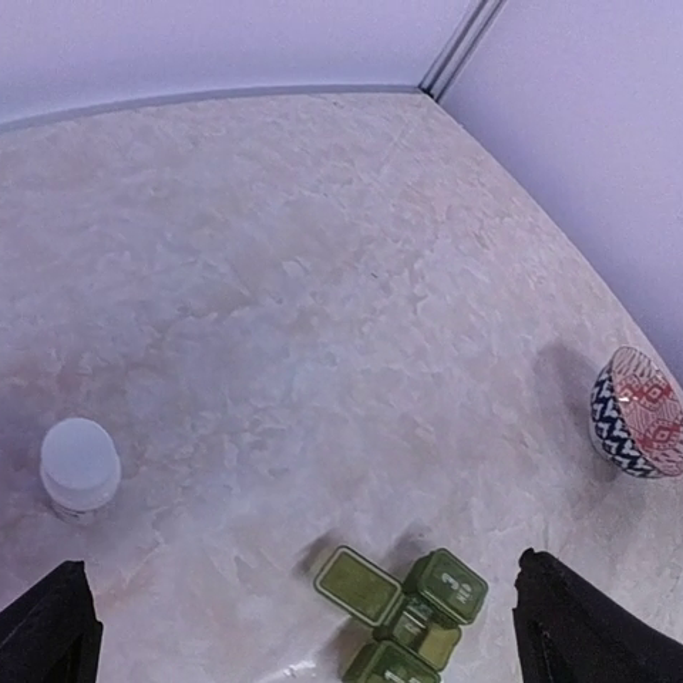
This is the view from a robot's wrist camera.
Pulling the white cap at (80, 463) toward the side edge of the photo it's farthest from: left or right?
right
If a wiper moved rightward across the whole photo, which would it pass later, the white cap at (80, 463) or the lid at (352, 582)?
the lid
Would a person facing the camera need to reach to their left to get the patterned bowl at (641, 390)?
yes
